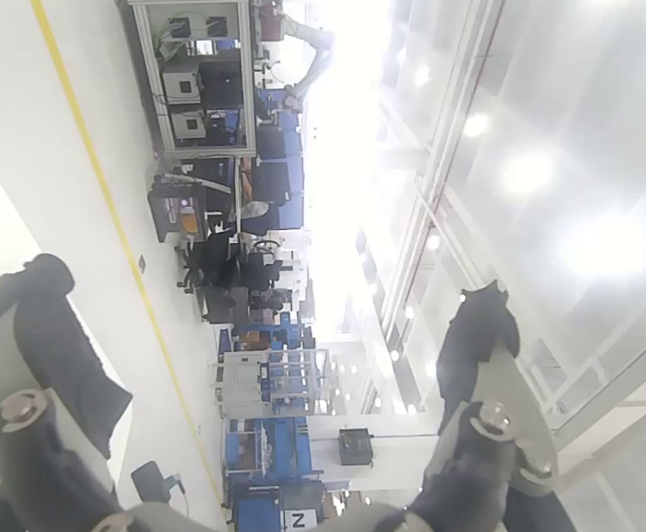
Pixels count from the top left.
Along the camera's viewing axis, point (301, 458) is 5.5 meters out.
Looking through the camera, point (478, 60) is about 5.3 meters away.
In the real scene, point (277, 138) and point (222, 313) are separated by 2.3 meters, point to point.
